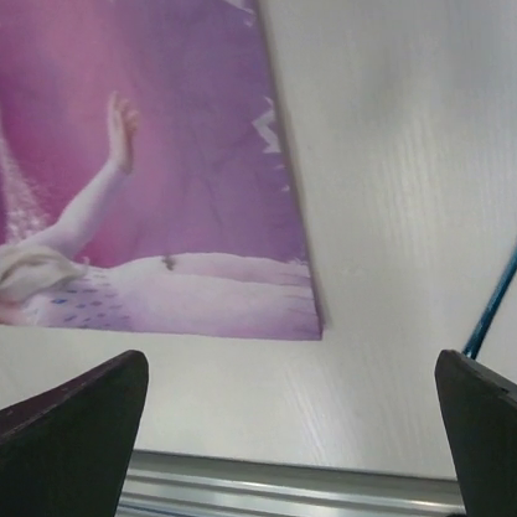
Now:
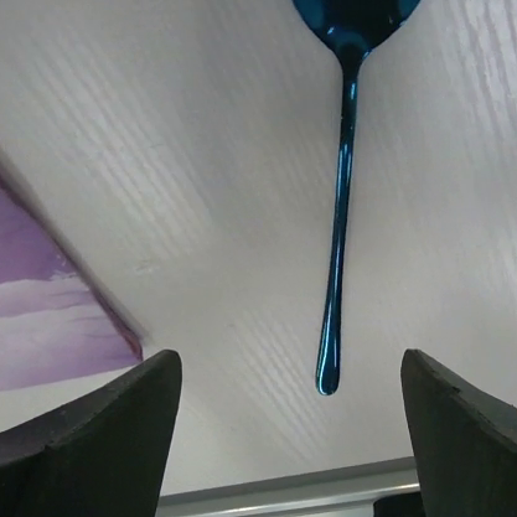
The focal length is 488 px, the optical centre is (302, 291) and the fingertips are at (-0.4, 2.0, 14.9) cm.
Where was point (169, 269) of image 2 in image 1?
[370, 277]
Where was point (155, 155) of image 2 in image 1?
[400, 200]
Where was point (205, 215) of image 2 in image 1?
[413, 246]
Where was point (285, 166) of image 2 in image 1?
[483, 228]
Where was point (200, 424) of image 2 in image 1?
[333, 404]
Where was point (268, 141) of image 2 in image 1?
[479, 211]
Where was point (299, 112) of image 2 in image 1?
[508, 197]
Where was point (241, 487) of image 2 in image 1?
[331, 471]
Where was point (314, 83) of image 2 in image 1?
out of view
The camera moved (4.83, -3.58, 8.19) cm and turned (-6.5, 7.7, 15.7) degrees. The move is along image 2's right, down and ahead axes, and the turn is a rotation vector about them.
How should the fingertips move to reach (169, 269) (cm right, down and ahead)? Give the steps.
In image 1: (370, 277)
Lens distortion: small
Corrected for the turn = (370, 277) rotated by (6.5, -7.7, -15.7) degrees = (291, 213)
Disparity in x = 291 − 169 = 122 px
Pixels from centre = 291 − 302 = -11 px
Depth = (focal length × move right − pixels from centre × move ahead) / disparity = (488 × 4.83 − (-11) × 8.19) / 122 = (2357.04 − (-90.09)) / 122 = 2447.13 / 122 = 20.1 cm
Right of the camera = (x − centre x) × depth / focal length = (169 − 302) × 20.1 / 488 = -5.5 cm
Down from the camera = (y − centre y) × depth / focal length = (269 − 291) × 20.1 / 488 = -0.9 cm
From the fingertips = (right, down, depth) − fingertips = (-5.5, -0.9, 20.1) − (-0.4, 2.0, 14.9) = (-5.1, -2.9, 5.2) cm
Is that point where the fingertips would close? no
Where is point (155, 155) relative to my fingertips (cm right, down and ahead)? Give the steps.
In image 1: (400, 200)
Lens distortion: small
Corrected for the turn = (400, 200) rotated by (6.5, -7.7, -15.7) degrees = (300, 129)
Disparity in x = 300 − 155 = 145 px
Pixels from centre = 300 − 302 = -2 px
Depth = (focal length × move right − pixels from centre × move ahead) / disparity = (488 × 4.83 − (-2) × 8.19) / 145 = (2357.04 − (-16.38)) / 145 = 2373.42 / 145 = 16.4 cm
Right of the camera = (x − centre x) × depth / focal length = (155 − 302) × 16.4 / 488 = -4.9 cm
Down from the camera = (y − centre y) × depth / focal length = (155 − 291) × 16.4 / 488 = -4.6 cm
From the fingertips = (right, down, depth) − fingertips = (-4.9, -4.6, 16.4) − (-0.4, 2.0, 14.9) = (-4.5, -6.6, 1.5) cm
Is that point where the fingertips would close? no
